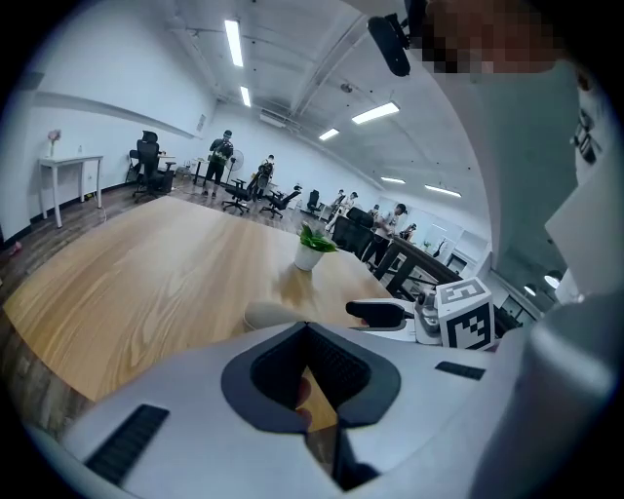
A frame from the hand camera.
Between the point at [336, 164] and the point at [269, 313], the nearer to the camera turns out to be the point at [269, 313].
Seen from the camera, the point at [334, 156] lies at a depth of 16.9 ft.
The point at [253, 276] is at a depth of 1.3 ft.
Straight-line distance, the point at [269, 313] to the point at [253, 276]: 0.6 ft.
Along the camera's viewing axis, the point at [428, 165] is 11.9 ft out.
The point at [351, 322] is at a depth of 1.3 ft.
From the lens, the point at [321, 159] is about 17.2 ft away.
